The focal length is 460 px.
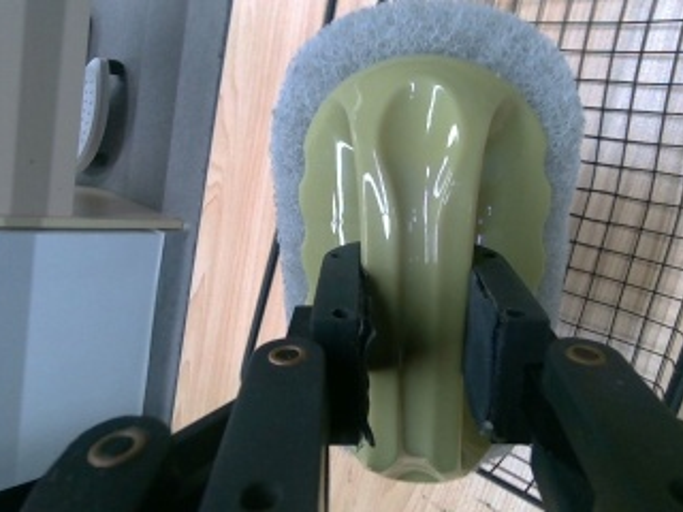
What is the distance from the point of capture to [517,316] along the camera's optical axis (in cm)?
7.7

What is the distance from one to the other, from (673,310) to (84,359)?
143.8 centimetres

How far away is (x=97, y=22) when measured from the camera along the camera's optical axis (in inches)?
69.40

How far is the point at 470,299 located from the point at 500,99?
1.63 inches

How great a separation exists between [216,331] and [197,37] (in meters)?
1.250

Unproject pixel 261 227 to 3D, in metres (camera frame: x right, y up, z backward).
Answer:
(-0.062, 0.023, -0.368)

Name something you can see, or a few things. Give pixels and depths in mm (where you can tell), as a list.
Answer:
- glossy green handle (423, 161): 89 mm
- basket mesh (658, 161)

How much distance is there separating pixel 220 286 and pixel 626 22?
0.335 m

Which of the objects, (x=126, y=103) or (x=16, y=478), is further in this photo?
(x=126, y=103)

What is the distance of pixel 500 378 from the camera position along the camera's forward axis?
0.078m

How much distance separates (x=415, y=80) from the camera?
8.9 cm

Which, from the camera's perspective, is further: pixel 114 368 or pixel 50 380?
pixel 114 368

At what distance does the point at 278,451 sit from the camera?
55 mm

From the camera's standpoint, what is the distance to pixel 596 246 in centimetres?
21.9

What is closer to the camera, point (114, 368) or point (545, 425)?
point (545, 425)

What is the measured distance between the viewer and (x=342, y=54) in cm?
10.6

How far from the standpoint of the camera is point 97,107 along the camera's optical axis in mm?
1570

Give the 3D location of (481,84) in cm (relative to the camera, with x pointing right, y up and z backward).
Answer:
(2.8, 3.4, -9.1)
